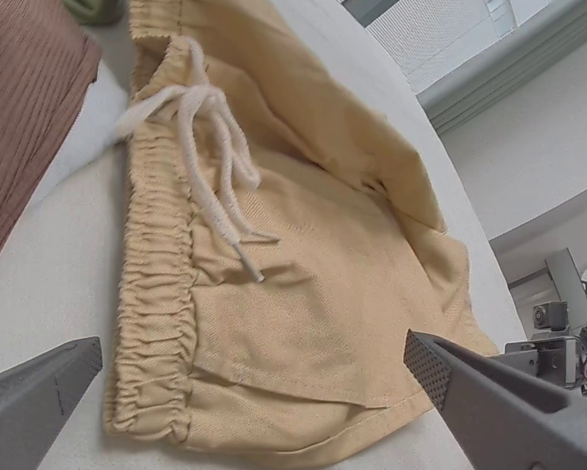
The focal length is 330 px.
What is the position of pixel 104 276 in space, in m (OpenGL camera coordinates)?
(-0.072, -0.018, -0.114)

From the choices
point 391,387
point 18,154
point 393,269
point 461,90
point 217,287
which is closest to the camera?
point 18,154

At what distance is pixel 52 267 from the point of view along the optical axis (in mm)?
99

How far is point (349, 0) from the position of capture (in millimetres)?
1250

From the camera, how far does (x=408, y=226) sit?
350mm

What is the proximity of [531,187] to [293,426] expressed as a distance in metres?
2.182

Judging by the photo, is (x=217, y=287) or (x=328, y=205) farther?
(x=328, y=205)

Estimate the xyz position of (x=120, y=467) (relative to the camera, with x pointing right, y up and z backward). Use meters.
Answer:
(-0.054, -0.082, -0.091)

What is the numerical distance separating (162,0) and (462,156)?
2.213 meters

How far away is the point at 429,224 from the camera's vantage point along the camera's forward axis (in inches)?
13.82

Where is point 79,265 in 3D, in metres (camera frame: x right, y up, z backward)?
(-0.079, -0.014, -0.107)

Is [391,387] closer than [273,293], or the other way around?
[273,293]

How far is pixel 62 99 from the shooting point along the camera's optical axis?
0.319 ft

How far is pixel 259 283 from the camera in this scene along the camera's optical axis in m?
0.154

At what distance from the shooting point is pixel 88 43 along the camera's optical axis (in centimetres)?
12.1

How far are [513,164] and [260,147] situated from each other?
2137mm

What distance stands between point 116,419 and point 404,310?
0.233 metres

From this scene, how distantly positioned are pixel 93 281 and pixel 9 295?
32 millimetres

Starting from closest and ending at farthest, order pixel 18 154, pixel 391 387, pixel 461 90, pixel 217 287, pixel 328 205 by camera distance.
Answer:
1. pixel 18 154
2. pixel 217 287
3. pixel 391 387
4. pixel 328 205
5. pixel 461 90

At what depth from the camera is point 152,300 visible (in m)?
0.116

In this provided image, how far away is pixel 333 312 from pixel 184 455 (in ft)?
0.334

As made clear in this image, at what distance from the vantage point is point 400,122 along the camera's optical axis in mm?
705

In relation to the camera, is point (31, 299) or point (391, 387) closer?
point (31, 299)
